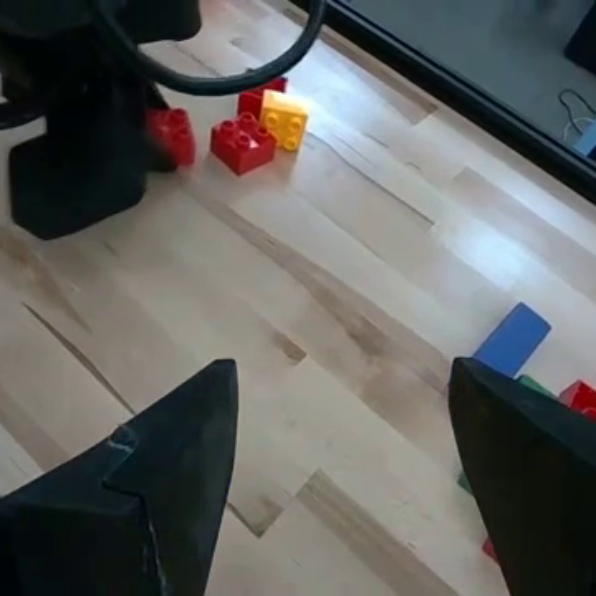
Prompt: After a quarter turn counterclockwise, is the yellow cube near (283, 115) below or above the blue block near (504, 353)?
A) below
B) above
Response: A

Prompt: Which side of the yellow cube near (283, 115) needs a block so the blue block near (504, 353) can't slide sideways into it, right or left, from the camera's view?
A) right
B) left
Response: A

